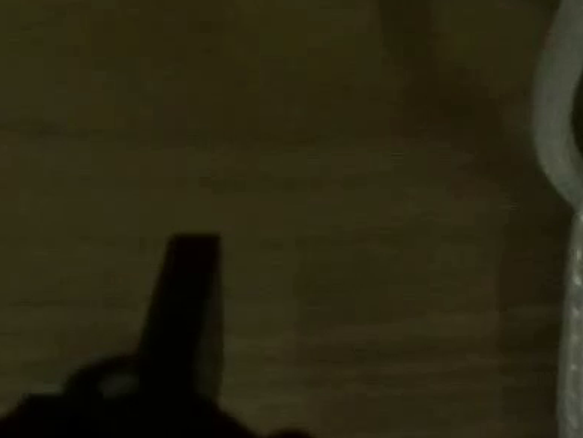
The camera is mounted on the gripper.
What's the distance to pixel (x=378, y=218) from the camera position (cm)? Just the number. 18.8
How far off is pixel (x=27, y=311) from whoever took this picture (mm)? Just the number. 195
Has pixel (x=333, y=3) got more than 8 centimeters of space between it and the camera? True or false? true
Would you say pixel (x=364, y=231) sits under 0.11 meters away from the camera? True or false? false
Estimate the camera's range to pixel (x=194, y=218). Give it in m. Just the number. 0.188
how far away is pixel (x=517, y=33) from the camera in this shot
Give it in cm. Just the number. 17.5
